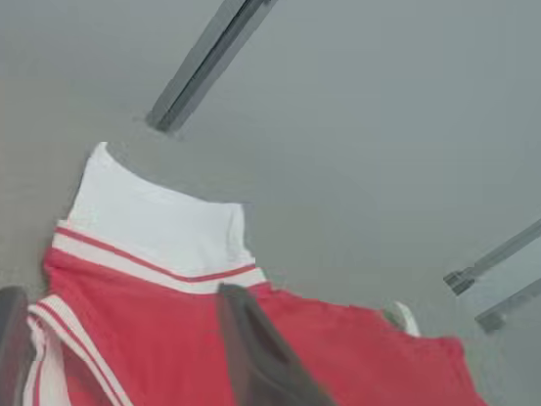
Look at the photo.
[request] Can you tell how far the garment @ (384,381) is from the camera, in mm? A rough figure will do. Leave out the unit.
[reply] 362
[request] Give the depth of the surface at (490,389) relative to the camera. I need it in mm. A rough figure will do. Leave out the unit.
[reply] 530
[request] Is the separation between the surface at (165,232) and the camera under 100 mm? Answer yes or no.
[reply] no
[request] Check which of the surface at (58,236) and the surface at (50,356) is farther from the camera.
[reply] surface at (58,236)
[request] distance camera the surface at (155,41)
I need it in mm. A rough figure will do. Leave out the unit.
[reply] 681
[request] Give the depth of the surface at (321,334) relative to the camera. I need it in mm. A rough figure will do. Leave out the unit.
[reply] 348
